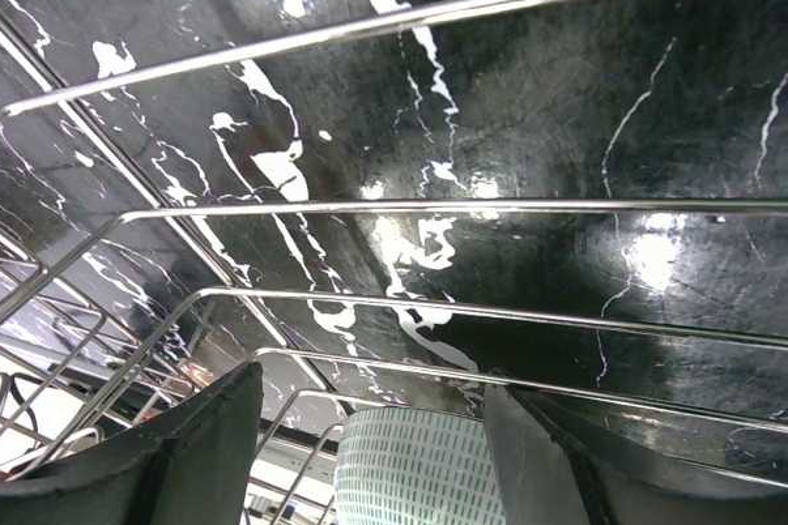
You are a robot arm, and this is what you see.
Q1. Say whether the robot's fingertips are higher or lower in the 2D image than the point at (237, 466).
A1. The robot's fingertips are higher in the 2D image.

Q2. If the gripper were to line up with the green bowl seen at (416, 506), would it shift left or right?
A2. My answer: right.

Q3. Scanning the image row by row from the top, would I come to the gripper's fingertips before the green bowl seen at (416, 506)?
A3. Yes.

